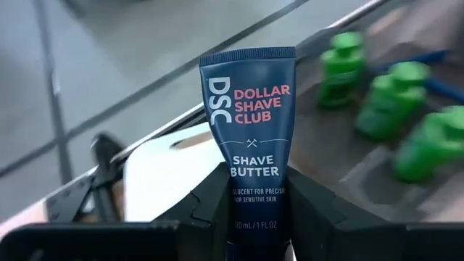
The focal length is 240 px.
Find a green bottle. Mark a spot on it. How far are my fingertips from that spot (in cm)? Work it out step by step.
Where the fingertips would meet: pixel (255, 174), depth ≈ 11.0 cm
Green bottle: pixel (432, 147), depth ≈ 19.0 cm
Ahead = object depth - fingertip depth = 19.0 - 11.0 = 8.0 cm
Right of the fingertips ≈ 15.2 cm
Down from the fingertips ≈ -0.7 cm
Total distance = √(ahead² + right² + down²) = √(8.0² + 15.2² + (-0.7)²) = 17.2 cm
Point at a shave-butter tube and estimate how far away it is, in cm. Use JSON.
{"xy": [247, 75], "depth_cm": 8.7}
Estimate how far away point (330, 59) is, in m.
0.244
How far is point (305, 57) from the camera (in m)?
0.354
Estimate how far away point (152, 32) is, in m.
1.958
